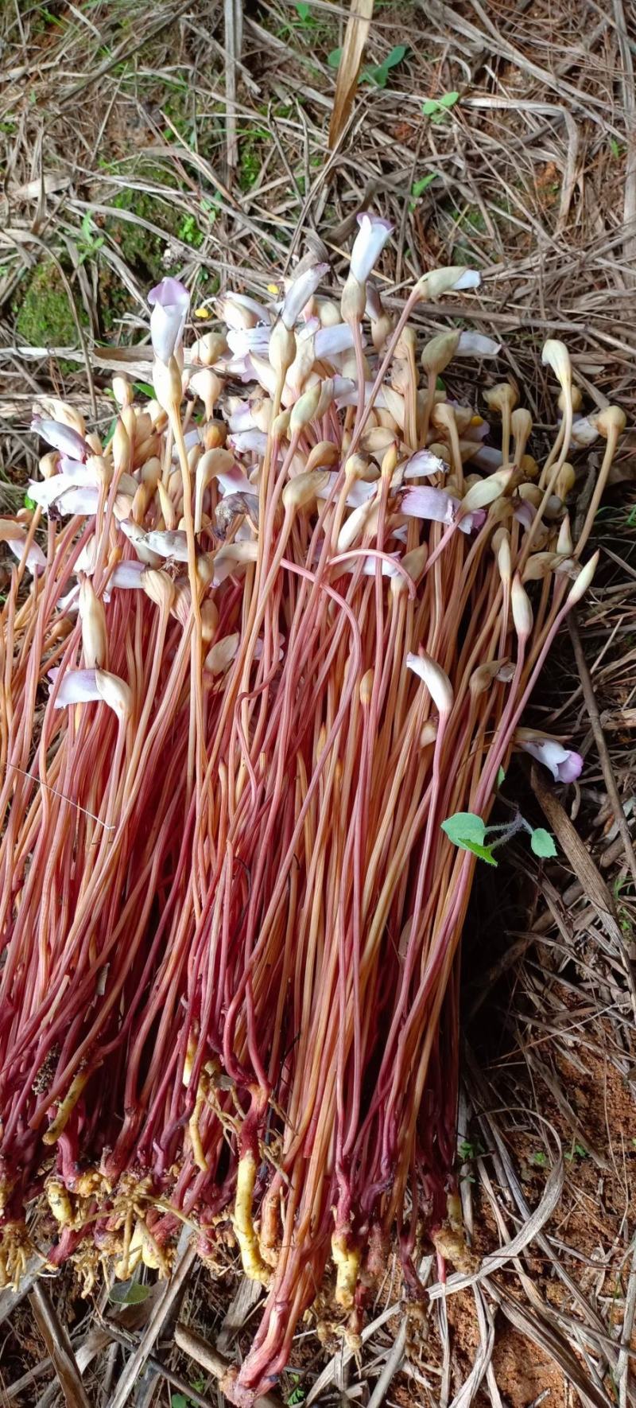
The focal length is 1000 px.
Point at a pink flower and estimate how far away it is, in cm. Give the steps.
Pixel: (168, 317)
Edge pixels: (164, 361), (171, 279)
Apparent size = √((171 − 164)² + (361 − 279)²) = 82 px
True size ≈ 3.0 cm
Distance = focal length × true size ÷ apparent size = 1000 × 3.0 ÷ 82 = 36.6 cm
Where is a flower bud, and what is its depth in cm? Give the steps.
Pixel: (91, 625)
Edge pixels: (87, 577), (96, 665)
Apparent size = √((96 − 87)² + (665 − 577)²) = 88 px
True size ≈ 3.1 cm
Distance = focal length × true size ÷ apparent size = 1000 × 3.1 ÷ 88 = 35.2 cm
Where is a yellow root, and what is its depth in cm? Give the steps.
Pixel: (246, 1223)
Edge pixels: (244, 1153), (254, 1280)
Apparent size = √((254 − 244)² + (1280 − 1153)²) = 127 px
True size ≈ 3.7 cm
Distance = focal length × true size ÷ apparent size = 1000 × 3.7 ÷ 127 = 29.1 cm
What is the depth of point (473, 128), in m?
0.49
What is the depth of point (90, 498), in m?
0.38
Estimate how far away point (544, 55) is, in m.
0.48
